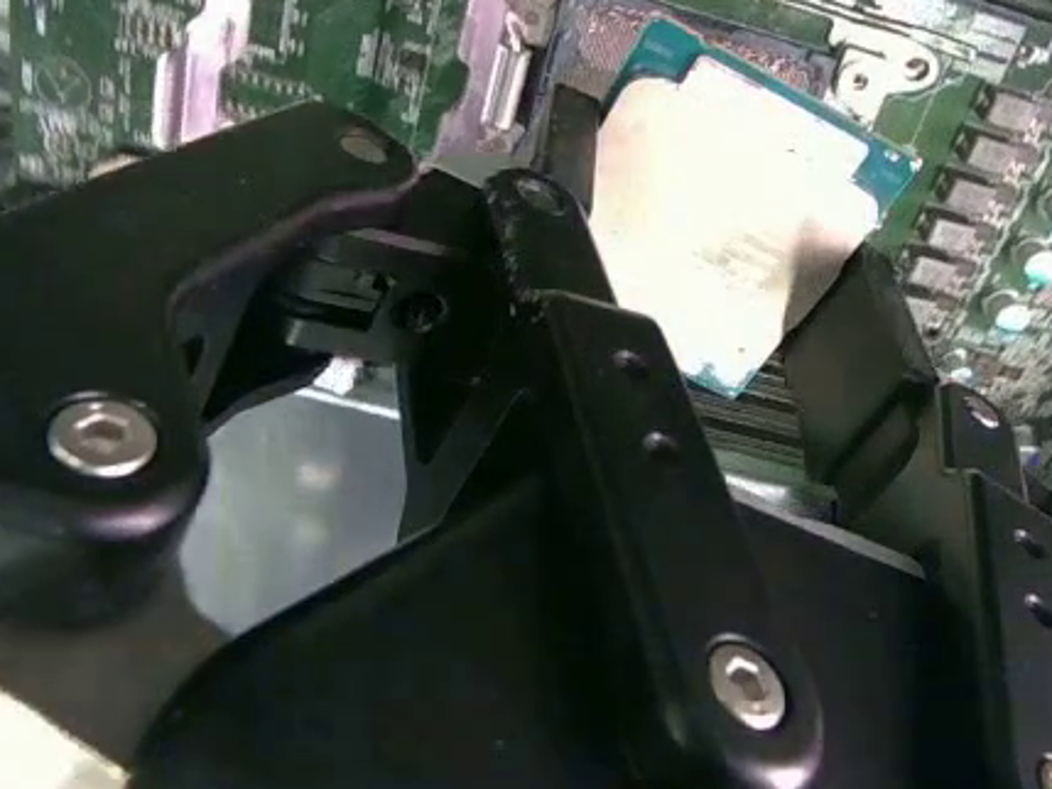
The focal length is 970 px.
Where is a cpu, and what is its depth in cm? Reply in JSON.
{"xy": [724, 224], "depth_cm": 14.7}
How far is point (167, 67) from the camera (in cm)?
15.6
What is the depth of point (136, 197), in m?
0.081
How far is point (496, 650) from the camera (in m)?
0.065
